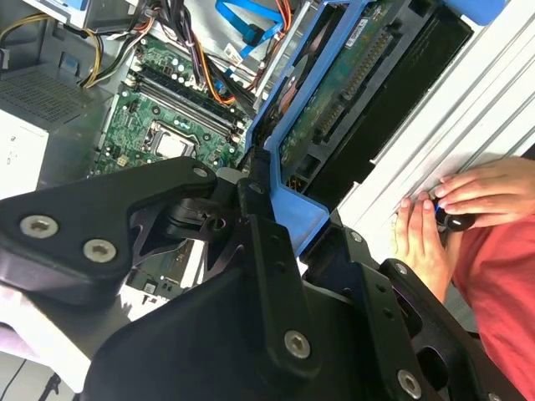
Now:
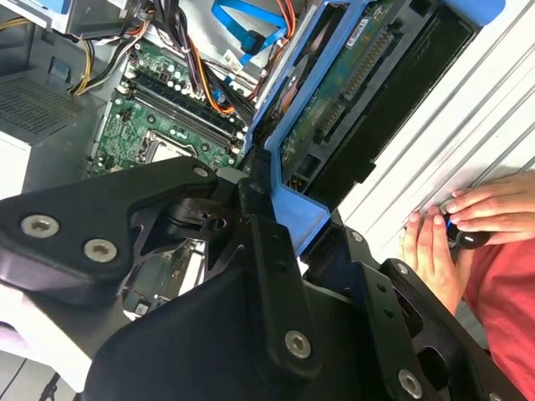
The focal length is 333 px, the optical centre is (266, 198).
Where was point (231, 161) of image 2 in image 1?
[231, 150]
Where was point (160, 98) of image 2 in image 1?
[164, 91]
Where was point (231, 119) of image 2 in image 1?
[232, 110]
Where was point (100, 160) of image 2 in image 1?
[108, 150]
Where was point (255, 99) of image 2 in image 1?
[254, 90]
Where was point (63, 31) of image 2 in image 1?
[81, 26]
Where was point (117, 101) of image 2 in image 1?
[124, 93]
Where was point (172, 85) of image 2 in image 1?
[176, 78]
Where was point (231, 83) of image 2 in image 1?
[232, 76]
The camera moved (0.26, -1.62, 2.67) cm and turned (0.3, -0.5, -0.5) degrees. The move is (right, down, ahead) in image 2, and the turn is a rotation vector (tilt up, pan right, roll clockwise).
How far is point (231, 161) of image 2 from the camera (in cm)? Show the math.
In image 1: (231, 150)
Lens distortion: small
With the camera's turn undone = (231, 150) rotated by (-0.3, 0.5, 0.5) degrees = (234, 152)
Shift in y = 152 − 161 = -9 px, too small to triangulate
Depth ≈ 44.2 cm
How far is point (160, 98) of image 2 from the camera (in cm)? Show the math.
In image 1: (164, 91)
Lens distortion: small
With the camera's turn undone = (164, 91) rotated by (-0.3, 0.5, 0.5) degrees = (168, 92)
Shift in x = 168 − 160 = 8 px, too small to triangulate
Depth ≈ 40.2 cm
